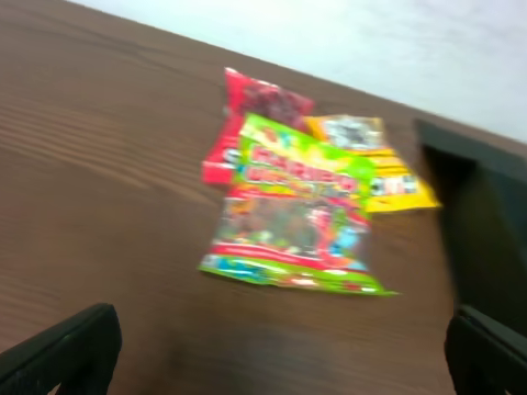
From the camera's view, is it untrue that the Haribo packet @ column 293, row 225 is not to the left of the yellow packet @ column 401, row 192? Answer: yes
A crop window is centered on the Haribo packet @ column 293, row 225. To re-center it on the yellow packet @ column 401, row 192, which way should it slide, right or left? Answer: right
